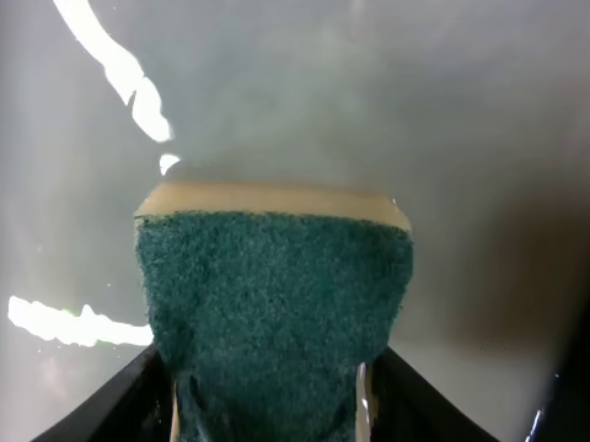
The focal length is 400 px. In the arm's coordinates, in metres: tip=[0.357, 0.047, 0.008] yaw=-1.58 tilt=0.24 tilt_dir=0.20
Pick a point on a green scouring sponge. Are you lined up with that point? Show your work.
Green scouring sponge: pixel (275, 263)
Where the gripper would land: (266, 363)
Error right in the picture ~ 0.002 m
Error up in the picture ~ 0.028 m
Picture right, in the arm's axes = (cos(yaw), sin(yaw)) = (cos(-1.58), sin(-1.58)) = (-0.009, -1.000)
Picture up, in the arm's axes = (-sin(yaw), cos(yaw)) = (1.000, -0.009)
Move = error right * picture right + error up * picture up = 0.002 * (-0.009, -1.000) + 0.028 * (1.000, -0.009) = (0.028, -0.002) m
Goal = tip + move = (0.357, 0.047) + (0.028, -0.002) = (0.385, 0.045) m
Distance to move = sqrt(0.028**2 + (-0.002)**2) = 0.028 m
Lined up (within 0.02 m)? 0.028 >= 0.02, so no
